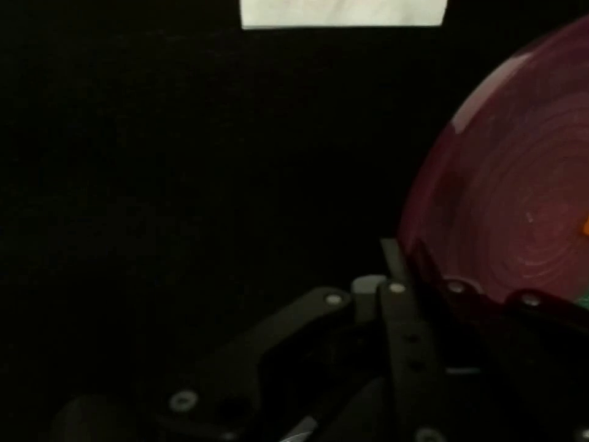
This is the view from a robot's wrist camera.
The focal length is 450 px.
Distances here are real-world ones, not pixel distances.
the spot at (283, 58) → the spot at (502, 43) length = 207 mm.
closest between the spot at (283, 58) and the spot at (502, 43) = The spot at (283, 58).
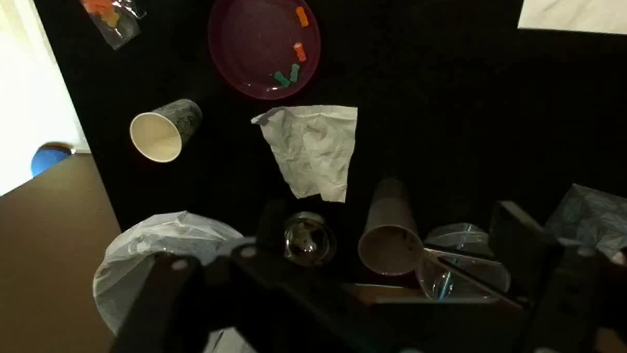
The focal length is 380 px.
the spot at (90, 215) → the spot at (95, 180) length = 203 mm.
closest between the spot at (335, 47) and the spot at (38, 263) = The spot at (335, 47).
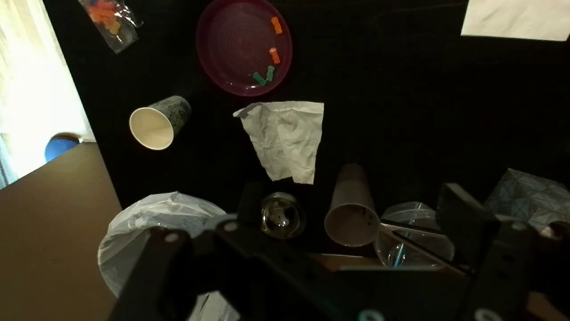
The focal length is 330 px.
the spot at (187, 27) → the spot at (537, 15) length = 598 mm.
closest between the spot at (187, 27) and the spot at (537, 15) = The spot at (537, 15).
